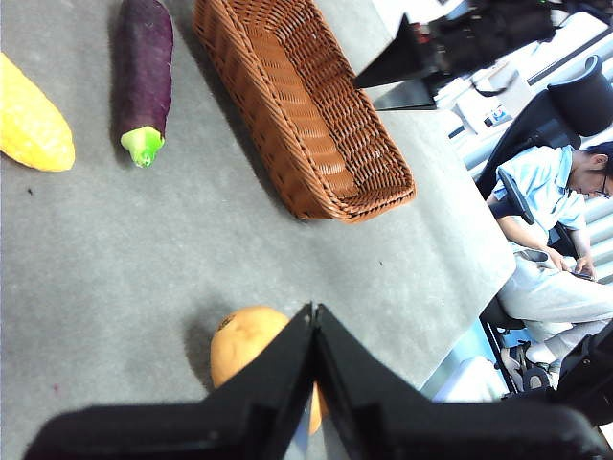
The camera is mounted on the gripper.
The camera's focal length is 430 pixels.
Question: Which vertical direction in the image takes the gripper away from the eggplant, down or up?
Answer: down

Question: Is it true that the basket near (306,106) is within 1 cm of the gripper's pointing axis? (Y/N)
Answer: N

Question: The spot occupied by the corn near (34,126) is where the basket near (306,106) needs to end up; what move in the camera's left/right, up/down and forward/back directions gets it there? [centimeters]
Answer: 14.1 cm left / 9.4 cm down / 29.3 cm back

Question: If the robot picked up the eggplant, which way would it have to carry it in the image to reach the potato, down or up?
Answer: down

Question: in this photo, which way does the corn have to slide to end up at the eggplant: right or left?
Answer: right

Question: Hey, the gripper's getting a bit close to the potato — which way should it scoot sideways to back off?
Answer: right

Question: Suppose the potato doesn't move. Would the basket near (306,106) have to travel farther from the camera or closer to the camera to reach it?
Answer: closer

